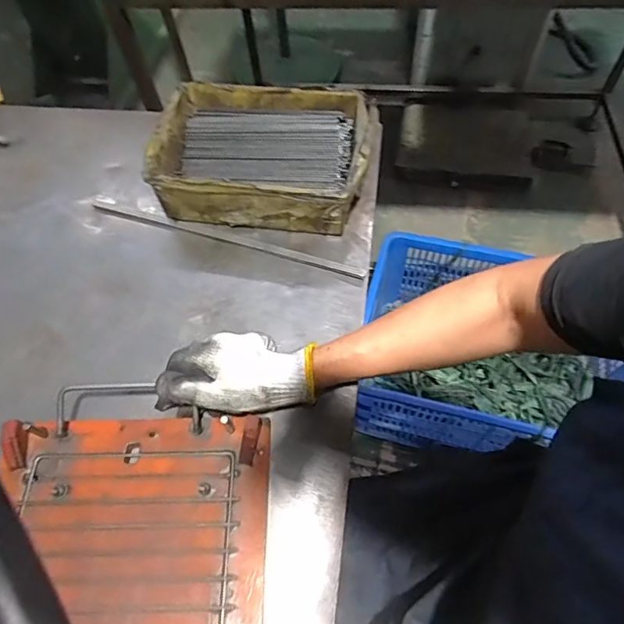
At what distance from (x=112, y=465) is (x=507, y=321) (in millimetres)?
370

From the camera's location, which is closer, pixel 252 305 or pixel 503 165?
pixel 252 305

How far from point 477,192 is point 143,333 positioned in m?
1.235

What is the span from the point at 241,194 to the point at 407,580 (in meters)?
0.460

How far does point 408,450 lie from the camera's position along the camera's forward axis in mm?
1101

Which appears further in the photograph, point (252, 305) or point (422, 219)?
point (422, 219)

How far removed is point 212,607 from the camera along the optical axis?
36.8cm

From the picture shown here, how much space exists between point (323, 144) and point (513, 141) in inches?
46.50

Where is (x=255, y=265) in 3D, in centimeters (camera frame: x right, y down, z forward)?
(-6.5, -5.5, 53.8)

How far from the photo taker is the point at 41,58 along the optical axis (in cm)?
173.5

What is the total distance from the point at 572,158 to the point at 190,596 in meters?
1.626

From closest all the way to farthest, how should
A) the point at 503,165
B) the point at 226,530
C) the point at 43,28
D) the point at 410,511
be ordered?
the point at 226,530 → the point at 410,511 → the point at 503,165 → the point at 43,28

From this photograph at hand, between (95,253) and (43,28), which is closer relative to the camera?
(95,253)

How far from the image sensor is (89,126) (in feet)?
2.236

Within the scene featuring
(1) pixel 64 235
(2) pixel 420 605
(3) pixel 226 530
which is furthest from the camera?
(1) pixel 64 235

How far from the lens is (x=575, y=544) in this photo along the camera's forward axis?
0.260m

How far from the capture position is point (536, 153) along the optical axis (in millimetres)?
1510

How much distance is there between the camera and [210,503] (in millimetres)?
406

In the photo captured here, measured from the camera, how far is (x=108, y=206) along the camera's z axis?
0.593 meters

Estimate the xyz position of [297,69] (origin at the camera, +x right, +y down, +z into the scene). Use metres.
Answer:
(-0.059, -0.977, 1.856)

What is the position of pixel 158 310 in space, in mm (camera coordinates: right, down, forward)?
(-171, -2, 518)

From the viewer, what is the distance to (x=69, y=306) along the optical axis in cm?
52.9

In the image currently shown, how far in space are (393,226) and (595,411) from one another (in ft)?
4.088
